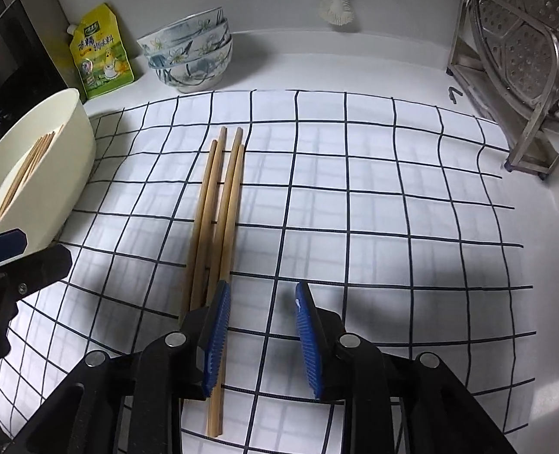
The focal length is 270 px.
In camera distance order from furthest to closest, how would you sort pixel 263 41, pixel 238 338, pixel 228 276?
pixel 263 41, pixel 228 276, pixel 238 338

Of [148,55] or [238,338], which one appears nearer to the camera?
[238,338]

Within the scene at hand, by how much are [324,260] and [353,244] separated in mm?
25

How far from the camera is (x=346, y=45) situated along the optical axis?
325 mm

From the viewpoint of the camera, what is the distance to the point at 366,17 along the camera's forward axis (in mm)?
283

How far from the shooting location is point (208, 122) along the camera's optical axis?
26.2 centimetres

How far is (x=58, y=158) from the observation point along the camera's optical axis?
0.592ft

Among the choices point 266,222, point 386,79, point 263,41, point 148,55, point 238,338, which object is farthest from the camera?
point 263,41

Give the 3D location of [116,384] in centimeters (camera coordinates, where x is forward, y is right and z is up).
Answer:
(6.0, -5.0, -4.9)

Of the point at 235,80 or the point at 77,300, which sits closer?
the point at 77,300

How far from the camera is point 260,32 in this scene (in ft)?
1.072

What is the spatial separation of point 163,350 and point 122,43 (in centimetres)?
51.5

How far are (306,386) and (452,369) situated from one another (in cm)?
9.9

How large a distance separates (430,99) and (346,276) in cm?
26.7

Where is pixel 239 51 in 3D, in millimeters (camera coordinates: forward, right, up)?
(352, -58, 279)

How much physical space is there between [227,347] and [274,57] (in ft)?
1.272

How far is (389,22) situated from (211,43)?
0.262 m

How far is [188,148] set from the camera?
25.2 cm

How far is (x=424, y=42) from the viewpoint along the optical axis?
29.1 centimetres

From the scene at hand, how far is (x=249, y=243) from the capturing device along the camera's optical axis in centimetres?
19.2

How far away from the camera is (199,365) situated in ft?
0.230

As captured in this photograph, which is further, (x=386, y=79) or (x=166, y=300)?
(x=386, y=79)

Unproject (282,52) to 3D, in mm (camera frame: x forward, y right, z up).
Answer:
(349, 9, 271)
